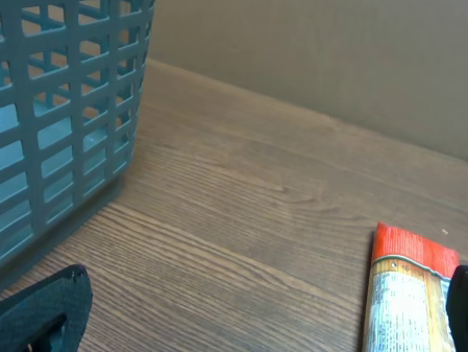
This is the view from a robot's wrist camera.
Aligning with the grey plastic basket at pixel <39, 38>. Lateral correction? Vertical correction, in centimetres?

Jog 11.3 centimeters to the left and 5.5 centimeters up.

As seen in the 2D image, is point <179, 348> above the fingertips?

No.

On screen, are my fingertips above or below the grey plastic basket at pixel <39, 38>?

The fingertips appear below the grey plastic basket at pixel <39, 38> in the image.

